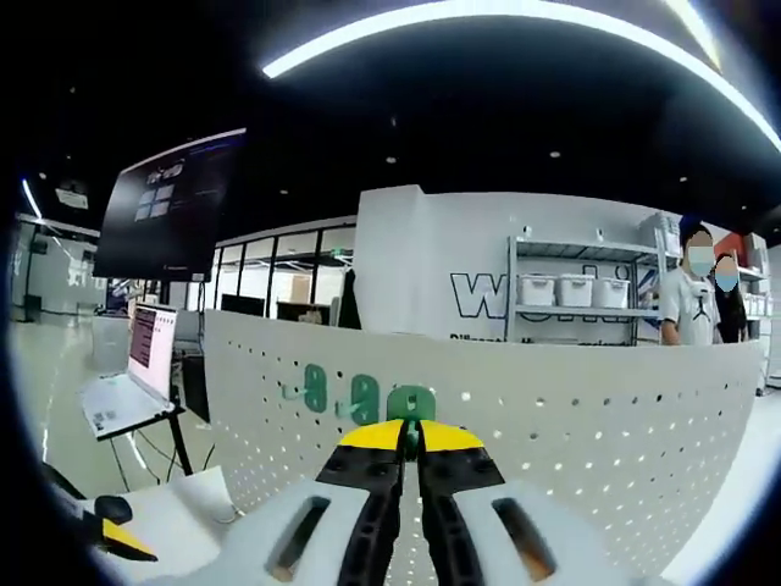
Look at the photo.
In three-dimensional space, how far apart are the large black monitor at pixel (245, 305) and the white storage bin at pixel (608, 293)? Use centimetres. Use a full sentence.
A straight line from the large black monitor at pixel (245, 305) to the white storage bin at pixel (608, 293) would be 341.6 centimetres long.
